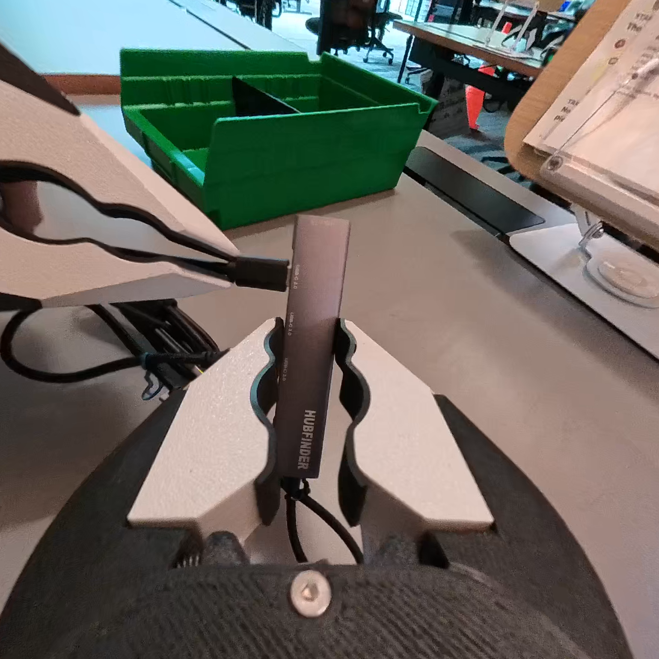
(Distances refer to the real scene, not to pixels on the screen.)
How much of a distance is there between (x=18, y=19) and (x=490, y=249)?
3.261ft

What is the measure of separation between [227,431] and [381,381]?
44 mm

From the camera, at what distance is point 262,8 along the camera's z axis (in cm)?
344.6

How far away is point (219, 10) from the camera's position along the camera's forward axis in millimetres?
1148

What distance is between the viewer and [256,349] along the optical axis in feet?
0.36

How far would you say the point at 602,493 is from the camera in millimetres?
226

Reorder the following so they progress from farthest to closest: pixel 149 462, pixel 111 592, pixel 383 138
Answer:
pixel 383 138 > pixel 149 462 > pixel 111 592

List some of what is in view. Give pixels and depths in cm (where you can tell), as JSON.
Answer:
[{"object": "slim grey USB hub", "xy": [313, 342], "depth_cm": 13.6}, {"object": "green divided bin", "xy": [277, 142], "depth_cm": 31.9}, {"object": "clear document stand", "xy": [625, 278]}, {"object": "grey table", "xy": [477, 364], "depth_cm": 28.6}, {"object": "plug", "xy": [259, 273], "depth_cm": 13.5}]

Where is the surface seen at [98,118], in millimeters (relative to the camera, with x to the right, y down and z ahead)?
(-326, -293, 487)

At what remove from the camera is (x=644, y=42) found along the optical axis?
305 millimetres

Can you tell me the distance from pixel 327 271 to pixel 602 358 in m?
0.31

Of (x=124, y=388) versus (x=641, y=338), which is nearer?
(x=124, y=388)

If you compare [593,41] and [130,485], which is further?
[593,41]

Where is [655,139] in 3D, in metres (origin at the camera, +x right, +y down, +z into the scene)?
(0.248, -0.143, 0.291)

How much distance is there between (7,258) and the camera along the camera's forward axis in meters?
0.10

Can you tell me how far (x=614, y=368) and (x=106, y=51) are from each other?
900mm

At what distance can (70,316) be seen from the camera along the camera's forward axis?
24.4 cm

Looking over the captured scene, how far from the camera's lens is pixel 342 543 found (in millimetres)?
175
